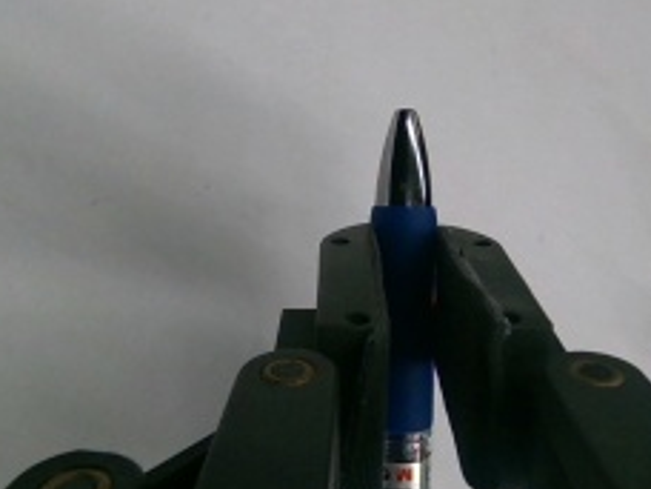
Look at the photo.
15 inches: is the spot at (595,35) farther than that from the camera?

Nope

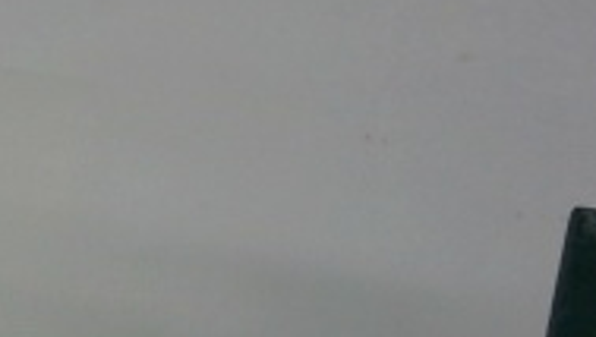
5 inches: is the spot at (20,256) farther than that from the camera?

Yep

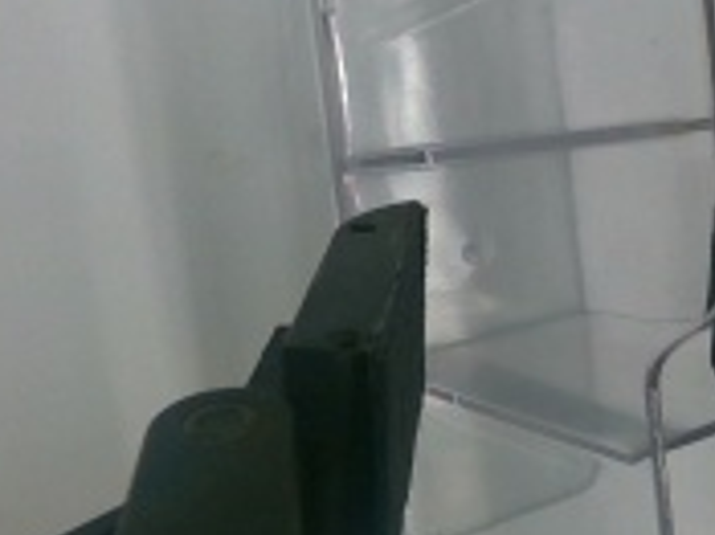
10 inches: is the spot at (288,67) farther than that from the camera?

Nope

